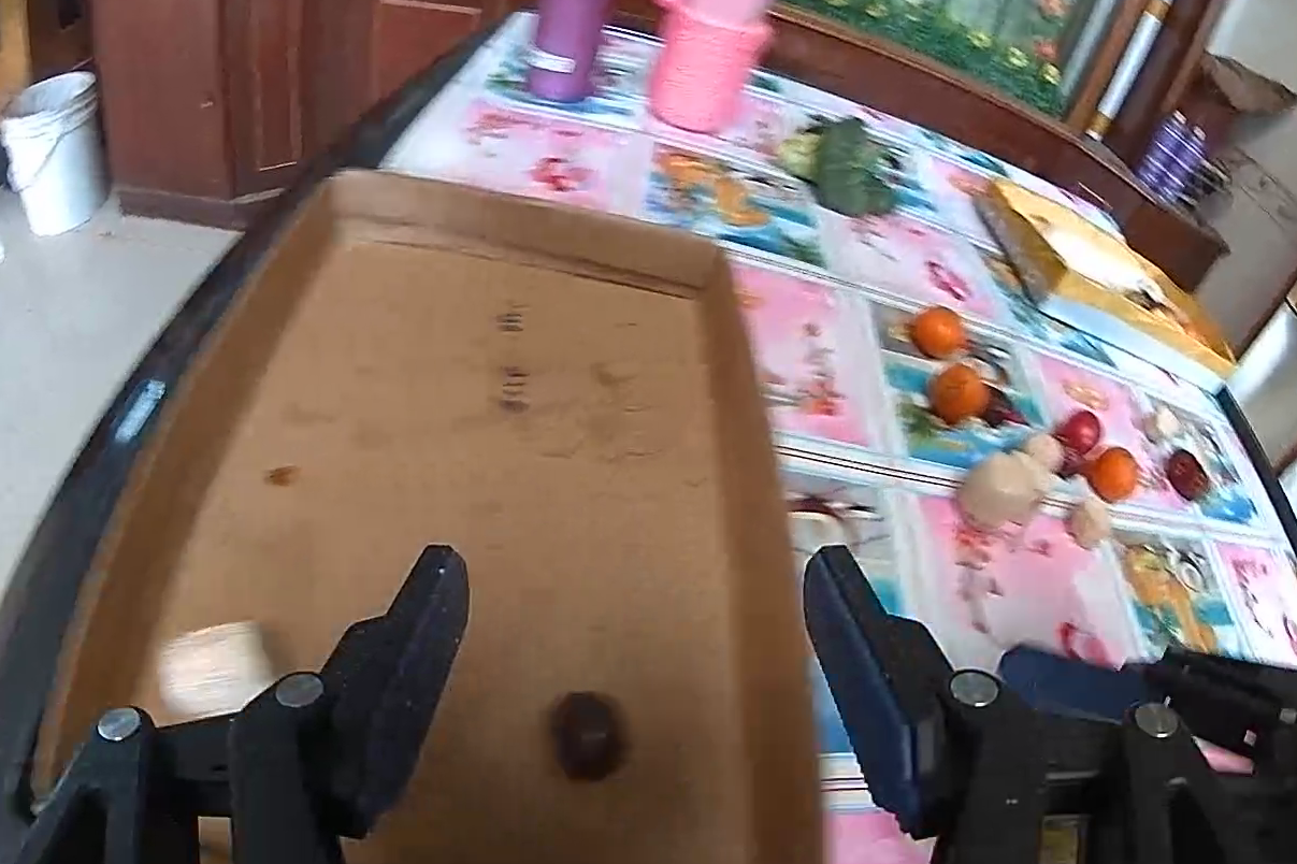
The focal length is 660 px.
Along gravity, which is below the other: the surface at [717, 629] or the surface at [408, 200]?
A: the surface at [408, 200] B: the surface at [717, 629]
B
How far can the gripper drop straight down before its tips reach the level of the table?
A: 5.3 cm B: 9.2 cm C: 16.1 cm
B
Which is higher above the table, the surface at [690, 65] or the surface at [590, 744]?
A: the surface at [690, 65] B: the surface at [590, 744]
A
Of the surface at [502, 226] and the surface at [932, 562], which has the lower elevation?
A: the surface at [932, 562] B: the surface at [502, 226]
A
